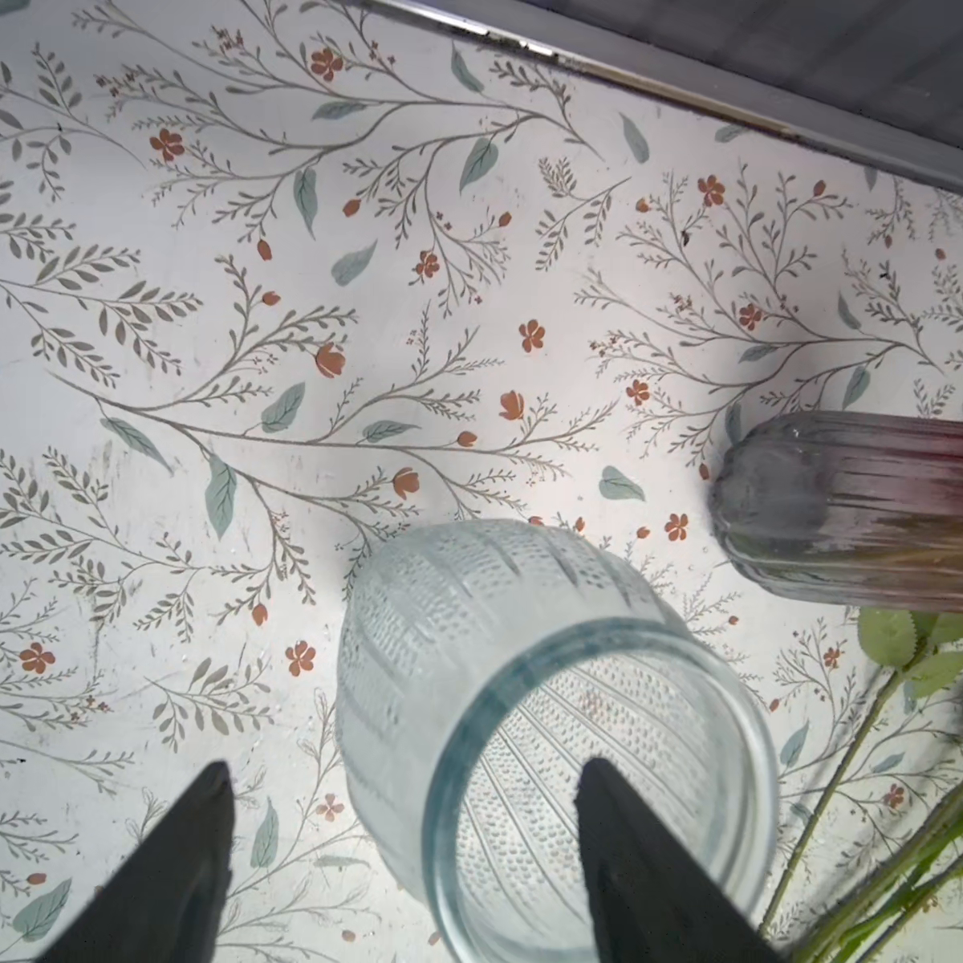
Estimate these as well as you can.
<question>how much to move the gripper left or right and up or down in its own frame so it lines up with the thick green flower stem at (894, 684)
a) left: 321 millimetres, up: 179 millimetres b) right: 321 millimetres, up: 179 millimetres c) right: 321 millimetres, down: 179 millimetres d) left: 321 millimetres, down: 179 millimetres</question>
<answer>c) right: 321 millimetres, down: 179 millimetres</answer>
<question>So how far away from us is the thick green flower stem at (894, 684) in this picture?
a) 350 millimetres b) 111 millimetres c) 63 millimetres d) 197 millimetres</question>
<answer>a) 350 millimetres</answer>
